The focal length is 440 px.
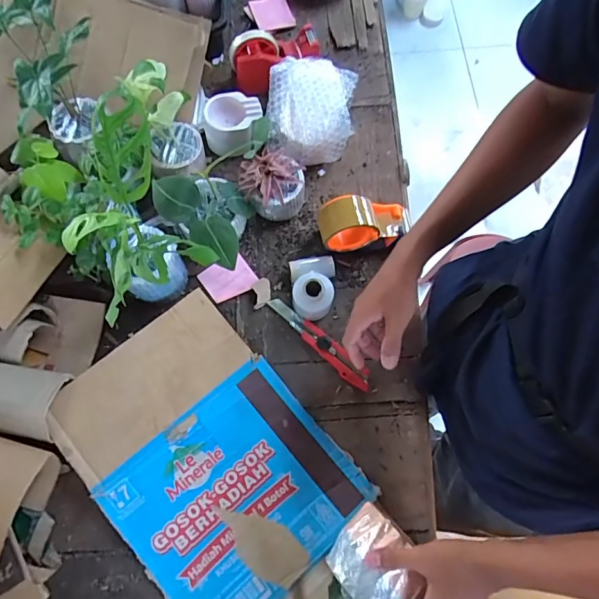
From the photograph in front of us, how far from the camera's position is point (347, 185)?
766 millimetres

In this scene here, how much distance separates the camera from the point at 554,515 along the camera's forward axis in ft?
1.69

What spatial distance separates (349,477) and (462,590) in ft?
0.62

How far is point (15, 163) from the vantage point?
25.21 inches

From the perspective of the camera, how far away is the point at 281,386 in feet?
2.07

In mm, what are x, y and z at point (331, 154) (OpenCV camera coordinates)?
(54, -245, 748)

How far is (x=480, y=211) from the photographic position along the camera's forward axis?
49.7 centimetres

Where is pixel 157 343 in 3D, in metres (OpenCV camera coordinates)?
(-0.202, 0.062, 0.629)

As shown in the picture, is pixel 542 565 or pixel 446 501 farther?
pixel 446 501

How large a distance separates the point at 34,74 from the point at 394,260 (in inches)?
20.46

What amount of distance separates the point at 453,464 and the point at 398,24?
72.70 inches

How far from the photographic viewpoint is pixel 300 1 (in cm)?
90.9

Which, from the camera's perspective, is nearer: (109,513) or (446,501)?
(109,513)

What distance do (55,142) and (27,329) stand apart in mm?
300

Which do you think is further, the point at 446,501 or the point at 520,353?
the point at 446,501

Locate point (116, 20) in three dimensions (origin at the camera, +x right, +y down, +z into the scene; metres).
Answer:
(-0.293, -0.445, 0.708)

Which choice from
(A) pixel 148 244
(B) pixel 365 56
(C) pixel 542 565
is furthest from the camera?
(B) pixel 365 56

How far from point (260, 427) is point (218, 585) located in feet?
0.64

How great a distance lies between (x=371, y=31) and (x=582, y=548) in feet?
2.96

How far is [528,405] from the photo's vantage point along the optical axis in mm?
422

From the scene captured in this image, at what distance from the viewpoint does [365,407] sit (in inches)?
25.14

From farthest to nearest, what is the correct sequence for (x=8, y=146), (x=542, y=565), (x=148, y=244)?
(x=8, y=146), (x=148, y=244), (x=542, y=565)

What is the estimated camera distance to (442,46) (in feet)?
5.96
